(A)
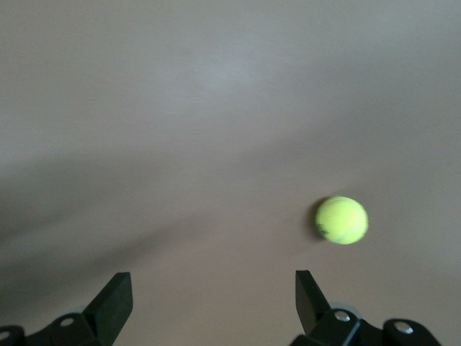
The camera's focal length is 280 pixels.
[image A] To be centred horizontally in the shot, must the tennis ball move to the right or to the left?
left
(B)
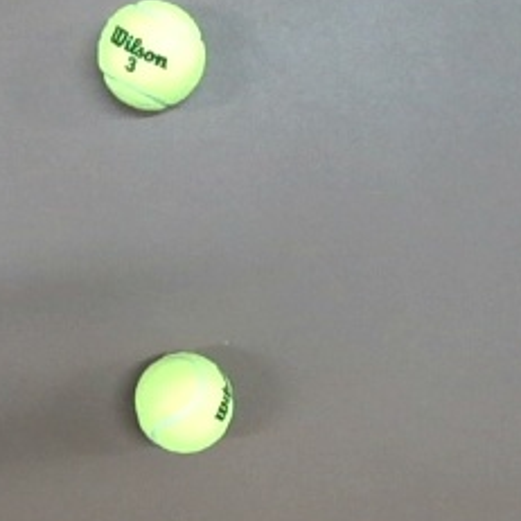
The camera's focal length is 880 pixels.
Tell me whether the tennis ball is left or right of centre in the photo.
left
